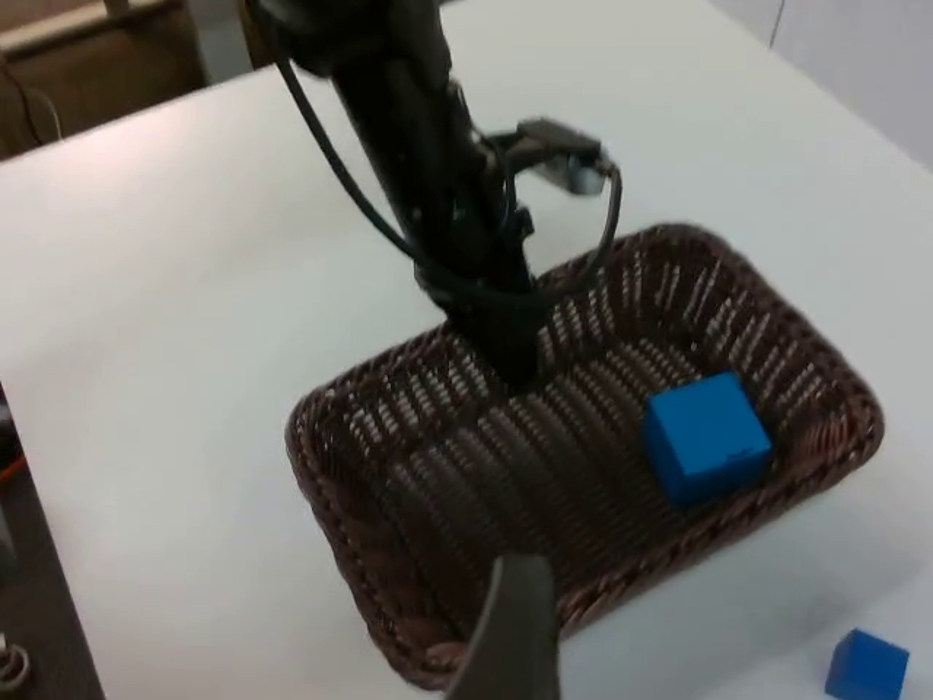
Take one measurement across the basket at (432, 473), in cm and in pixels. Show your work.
Physical size ≈ 30.5 cm
Edge pixels: (335, 560), (813, 330)
Size in the image = sqrt((813 - 335)^2 + (560 - 330)^2) = 530 px
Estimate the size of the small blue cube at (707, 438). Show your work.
Physical size ≈ 6.7 cm
Edge pixels: (651, 458), (760, 421)
Size in the image = sqrt((760 - 651)^2 + (458 - 421)^2) = 115 px
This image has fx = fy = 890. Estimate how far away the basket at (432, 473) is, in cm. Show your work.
Distance from the camera = focal length * physical size / size in the image = 890 * 30.5 / 530 = 51.2 cm
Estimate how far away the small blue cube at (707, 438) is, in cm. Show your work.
Distance from the camera = focal length * physical size / size in the image = 890 * 6.7 / 115 = 51.9 cm
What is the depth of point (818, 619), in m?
0.503
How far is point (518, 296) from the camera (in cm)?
46.8
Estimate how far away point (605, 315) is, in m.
0.582
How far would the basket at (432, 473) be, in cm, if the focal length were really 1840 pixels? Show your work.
Distance from the camera = focal length * physical size / size in the image = 1840 * 30.5 / 530 = 105.9 cm
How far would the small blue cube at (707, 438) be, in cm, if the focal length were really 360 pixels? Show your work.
Distance from the camera = focal length * physical size / size in the image = 360 * 6.7 / 115 = 21.0 cm
